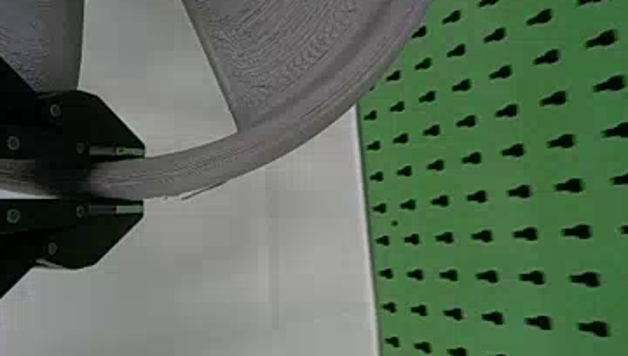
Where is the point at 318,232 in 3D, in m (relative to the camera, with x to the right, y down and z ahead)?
(0.005, 0.076, 0.525)

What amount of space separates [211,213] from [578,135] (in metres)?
0.41

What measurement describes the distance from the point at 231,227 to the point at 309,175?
0.486ft

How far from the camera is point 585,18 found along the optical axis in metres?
0.42

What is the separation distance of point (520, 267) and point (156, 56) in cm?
48.0

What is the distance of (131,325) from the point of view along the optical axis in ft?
1.10

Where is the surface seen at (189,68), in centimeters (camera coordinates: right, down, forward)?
(-14.3, -12.5, 42.3)

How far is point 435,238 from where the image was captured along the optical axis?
53.0 centimetres

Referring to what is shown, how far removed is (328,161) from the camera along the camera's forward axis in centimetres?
56.5

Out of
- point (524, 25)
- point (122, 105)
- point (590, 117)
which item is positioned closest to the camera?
point (122, 105)

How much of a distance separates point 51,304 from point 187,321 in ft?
0.41

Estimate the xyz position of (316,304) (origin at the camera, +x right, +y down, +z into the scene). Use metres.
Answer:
(0.003, 0.169, 0.502)

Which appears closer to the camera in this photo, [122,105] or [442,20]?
[122,105]

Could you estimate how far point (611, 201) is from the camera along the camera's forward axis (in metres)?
0.40

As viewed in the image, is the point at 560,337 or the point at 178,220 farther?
the point at 560,337

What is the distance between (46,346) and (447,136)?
500 mm

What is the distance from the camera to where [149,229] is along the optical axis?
36.2 centimetres

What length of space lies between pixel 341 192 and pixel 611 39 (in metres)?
0.36

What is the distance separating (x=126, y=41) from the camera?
378 millimetres

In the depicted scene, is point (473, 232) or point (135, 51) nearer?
point (135, 51)

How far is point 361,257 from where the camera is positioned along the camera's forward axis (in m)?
0.58

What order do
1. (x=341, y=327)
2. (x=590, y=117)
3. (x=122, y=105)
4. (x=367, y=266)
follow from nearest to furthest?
1. (x=122, y=105)
2. (x=590, y=117)
3. (x=341, y=327)
4. (x=367, y=266)

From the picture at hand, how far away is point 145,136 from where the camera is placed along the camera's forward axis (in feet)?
1.23
